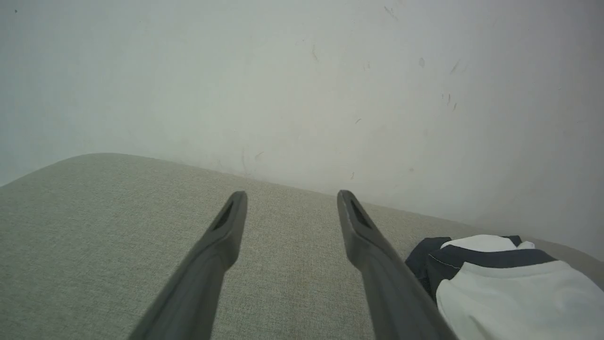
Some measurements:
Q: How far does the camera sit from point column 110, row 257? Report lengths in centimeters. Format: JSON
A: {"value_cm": 22}
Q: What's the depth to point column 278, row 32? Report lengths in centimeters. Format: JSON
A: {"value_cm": 44}
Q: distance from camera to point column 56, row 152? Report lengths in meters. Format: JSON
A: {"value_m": 0.60}
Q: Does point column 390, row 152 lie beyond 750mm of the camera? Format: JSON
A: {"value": false}
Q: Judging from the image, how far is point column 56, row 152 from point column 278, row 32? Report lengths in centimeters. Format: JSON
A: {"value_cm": 67}
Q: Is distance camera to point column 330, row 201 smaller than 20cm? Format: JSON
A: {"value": false}
